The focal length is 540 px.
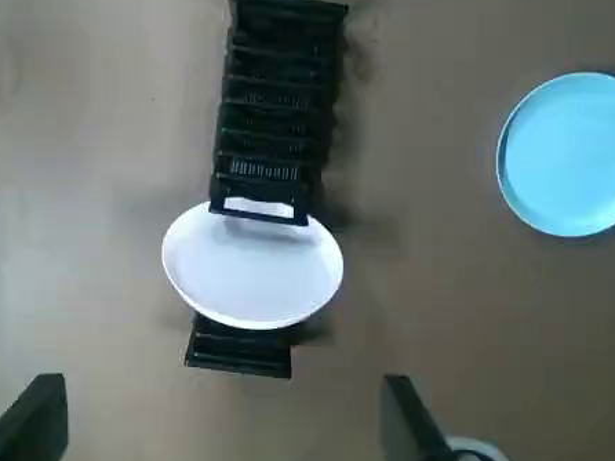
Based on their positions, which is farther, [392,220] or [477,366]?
[477,366]

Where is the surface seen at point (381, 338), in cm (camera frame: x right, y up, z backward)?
(8.9, -13.2, -67.9)

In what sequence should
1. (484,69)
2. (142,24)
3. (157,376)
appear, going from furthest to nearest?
(157,376)
(484,69)
(142,24)

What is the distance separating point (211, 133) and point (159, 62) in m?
0.099

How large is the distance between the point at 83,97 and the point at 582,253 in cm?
61.6

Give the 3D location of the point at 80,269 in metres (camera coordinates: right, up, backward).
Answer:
(-0.276, -0.048, -0.631)

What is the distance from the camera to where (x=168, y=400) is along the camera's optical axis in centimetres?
68.0

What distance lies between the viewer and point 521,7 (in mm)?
596

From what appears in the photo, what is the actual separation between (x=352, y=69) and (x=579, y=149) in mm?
277

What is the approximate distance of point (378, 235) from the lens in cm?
64.7

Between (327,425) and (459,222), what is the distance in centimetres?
30.5

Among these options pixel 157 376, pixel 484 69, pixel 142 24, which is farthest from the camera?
pixel 157 376

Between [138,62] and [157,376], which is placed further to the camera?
[157,376]

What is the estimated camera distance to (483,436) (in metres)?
0.722

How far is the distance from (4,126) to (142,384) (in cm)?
35.7

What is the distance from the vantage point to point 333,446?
27.98 inches

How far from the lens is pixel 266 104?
566mm

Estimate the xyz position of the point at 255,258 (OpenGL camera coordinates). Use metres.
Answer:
(-0.056, -0.030, -0.576)

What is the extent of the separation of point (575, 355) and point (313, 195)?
38.5cm

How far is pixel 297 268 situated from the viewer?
0.570m

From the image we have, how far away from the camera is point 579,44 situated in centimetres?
61.0

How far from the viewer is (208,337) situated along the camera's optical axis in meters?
0.592

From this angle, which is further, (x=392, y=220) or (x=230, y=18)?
(x=392, y=220)
